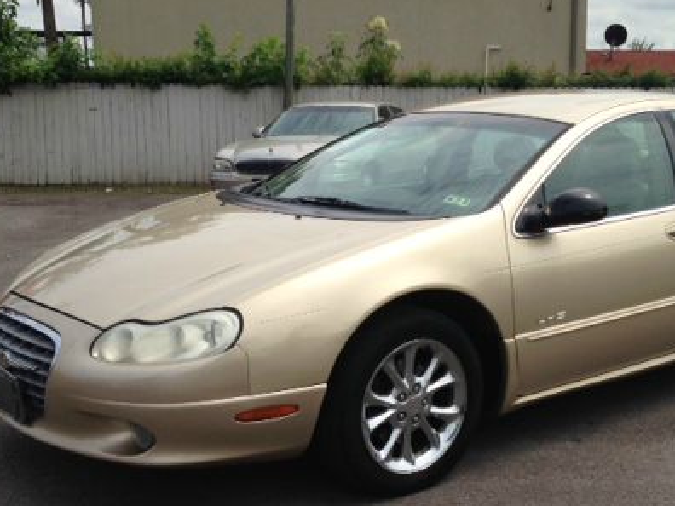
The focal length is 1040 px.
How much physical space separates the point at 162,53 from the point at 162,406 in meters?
19.9

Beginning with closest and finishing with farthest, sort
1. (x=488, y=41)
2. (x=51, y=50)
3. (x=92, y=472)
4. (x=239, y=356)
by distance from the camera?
(x=239, y=356), (x=92, y=472), (x=51, y=50), (x=488, y=41)

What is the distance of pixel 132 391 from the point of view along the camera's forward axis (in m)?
3.41

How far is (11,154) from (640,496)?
15977mm

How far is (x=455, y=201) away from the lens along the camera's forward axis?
4196 millimetres

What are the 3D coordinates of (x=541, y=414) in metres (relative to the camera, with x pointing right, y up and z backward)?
(0.94, -0.75, -4.74)

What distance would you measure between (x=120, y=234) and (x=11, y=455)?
102 centimetres

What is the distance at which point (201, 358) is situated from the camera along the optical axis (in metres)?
3.42

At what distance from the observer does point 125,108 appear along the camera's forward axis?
59.6ft

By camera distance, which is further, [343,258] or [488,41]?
[488,41]

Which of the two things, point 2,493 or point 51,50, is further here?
point 51,50

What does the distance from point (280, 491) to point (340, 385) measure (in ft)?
1.88

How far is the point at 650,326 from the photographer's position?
4.45m

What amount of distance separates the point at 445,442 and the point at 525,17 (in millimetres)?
19169

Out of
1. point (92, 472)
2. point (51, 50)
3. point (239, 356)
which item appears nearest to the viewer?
point (239, 356)

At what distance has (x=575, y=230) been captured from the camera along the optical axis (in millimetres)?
4212

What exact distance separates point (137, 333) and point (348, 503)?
0.99 m

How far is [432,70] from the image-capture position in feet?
66.6

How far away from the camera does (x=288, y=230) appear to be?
161 inches

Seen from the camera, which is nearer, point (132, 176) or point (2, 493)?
point (2, 493)

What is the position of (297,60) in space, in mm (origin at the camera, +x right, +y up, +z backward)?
(-693, 3370, -18255)

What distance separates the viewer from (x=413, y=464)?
12.5 feet

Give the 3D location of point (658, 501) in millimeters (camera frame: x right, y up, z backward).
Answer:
(1166, -905, -3683)
